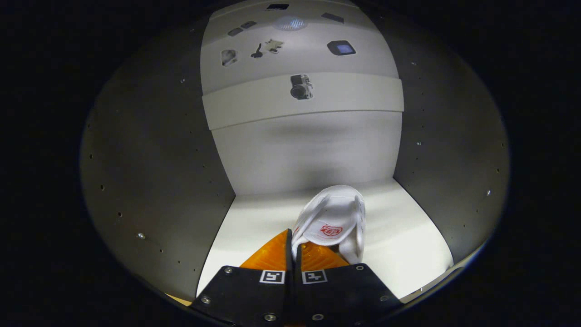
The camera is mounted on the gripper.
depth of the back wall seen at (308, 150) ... 9 inches.
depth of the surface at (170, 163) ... 5 inches.
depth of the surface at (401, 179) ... 10 inches.
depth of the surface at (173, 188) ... 5 inches.
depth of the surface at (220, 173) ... 10 inches.
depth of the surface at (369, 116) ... 8 inches.
